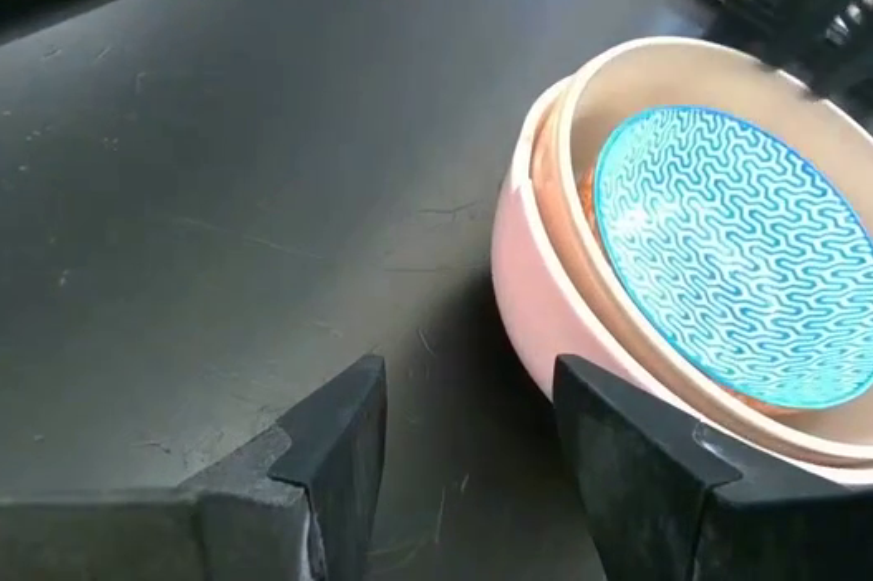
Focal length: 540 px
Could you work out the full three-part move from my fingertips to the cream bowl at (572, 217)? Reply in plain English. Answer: The TCP reaches the cream bowl at (572, 217) after a tool-frame translation of 3.6 centimeters to the right, 2.0 centimeters up and 6.5 centimeters forward.
